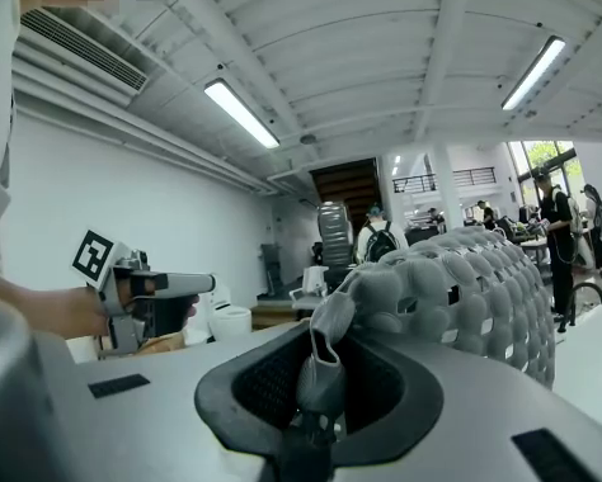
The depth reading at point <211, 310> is 2.6 m.
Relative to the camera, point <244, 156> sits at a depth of 3.0 m.
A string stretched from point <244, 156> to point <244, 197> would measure 0.9 m.
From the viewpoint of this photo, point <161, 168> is 2.2 m away.
